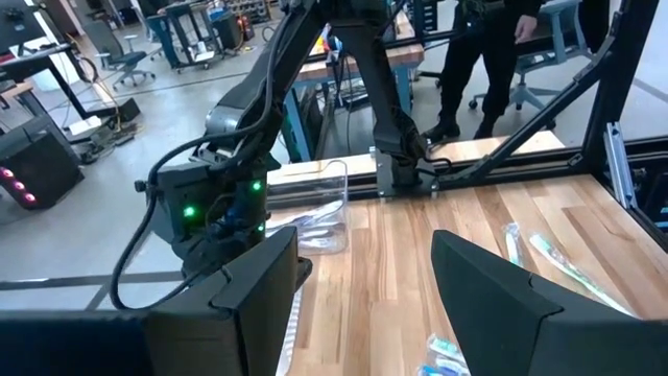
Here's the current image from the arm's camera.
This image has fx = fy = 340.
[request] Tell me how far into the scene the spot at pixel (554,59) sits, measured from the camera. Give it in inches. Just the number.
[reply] 84.9
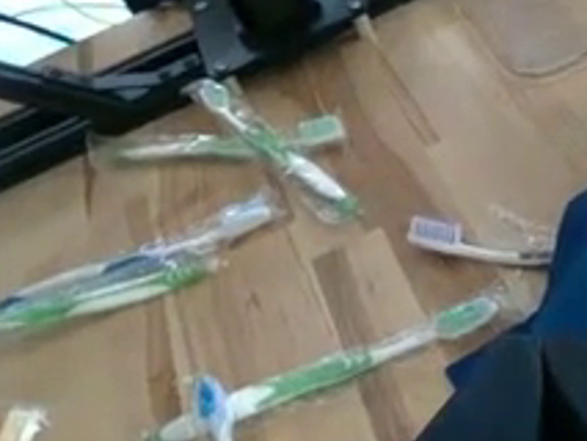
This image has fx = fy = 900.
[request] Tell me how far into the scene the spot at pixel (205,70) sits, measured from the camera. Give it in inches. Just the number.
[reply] 26.9
